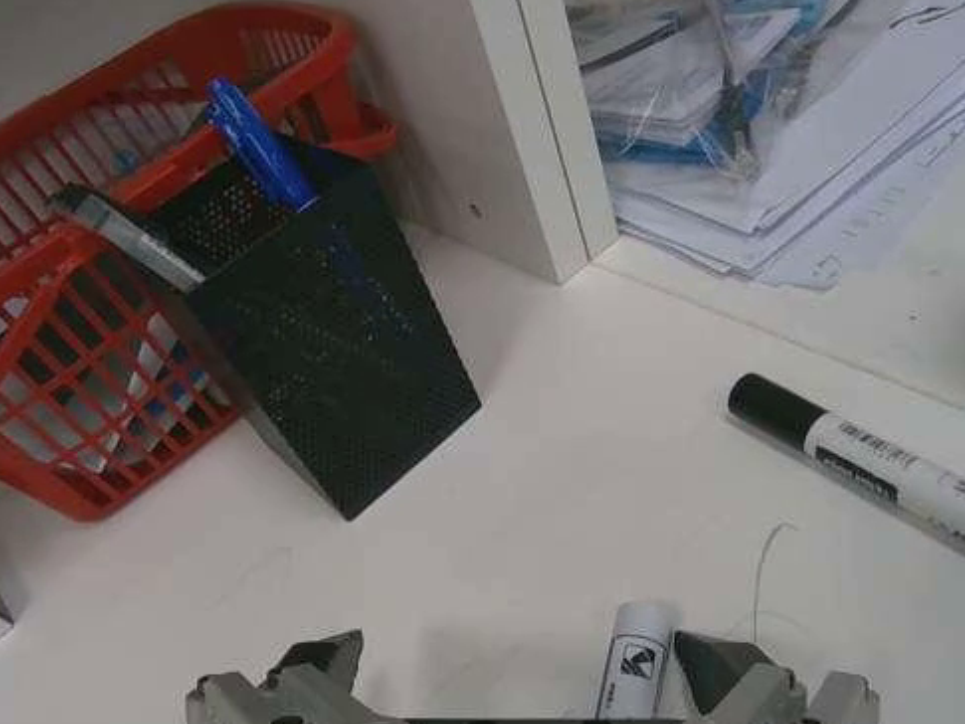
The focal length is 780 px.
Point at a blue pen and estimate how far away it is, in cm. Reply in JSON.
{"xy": [263, 152], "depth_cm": 27.0}
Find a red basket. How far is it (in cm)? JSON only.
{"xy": [36, 289], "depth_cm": 26.2}
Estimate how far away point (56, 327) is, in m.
0.282
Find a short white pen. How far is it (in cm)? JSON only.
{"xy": [635, 665], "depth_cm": 21.3}
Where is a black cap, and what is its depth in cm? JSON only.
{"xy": [774, 408], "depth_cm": 24.8}
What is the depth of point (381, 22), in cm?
31.1
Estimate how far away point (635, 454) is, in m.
0.272
